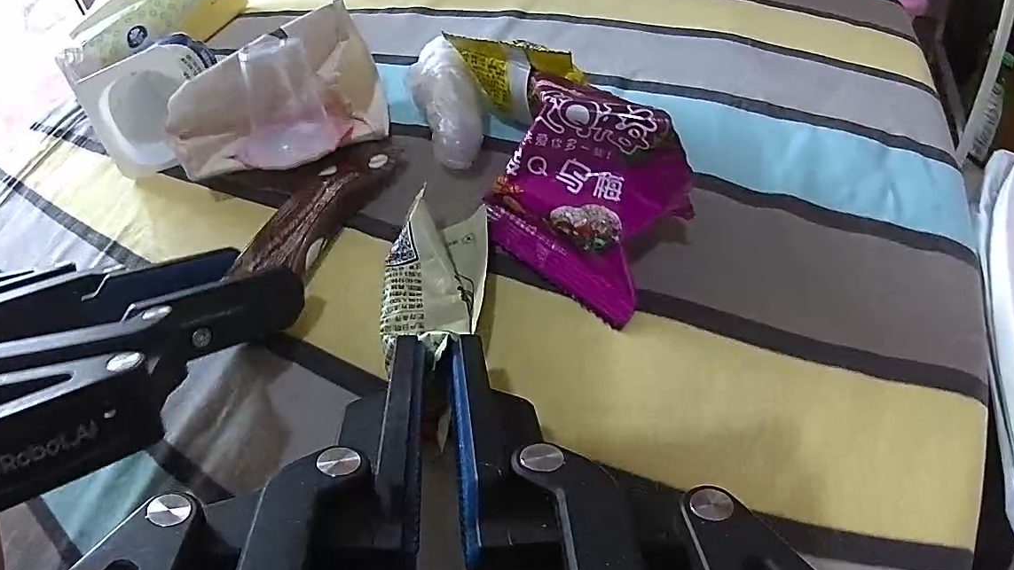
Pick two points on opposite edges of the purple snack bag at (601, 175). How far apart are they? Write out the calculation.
Actual size ≈ 5.5 cm
Edges: (560, 287), (629, 102)
Size in pixels = √((629 − 560)² + (287 − 102)²) = 197 px
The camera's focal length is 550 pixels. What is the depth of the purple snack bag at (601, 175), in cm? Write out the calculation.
Depth = focal length × actual size / size in pixels = 550 × 5.5 / 197 = 15.4 cm
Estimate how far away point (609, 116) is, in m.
0.138
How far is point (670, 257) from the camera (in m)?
0.153
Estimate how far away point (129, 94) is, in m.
0.235
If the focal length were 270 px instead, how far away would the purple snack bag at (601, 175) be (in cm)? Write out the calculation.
Depth = focal length × actual size / size in pixels = 270 × 5.5 / 197 = 7.5 cm
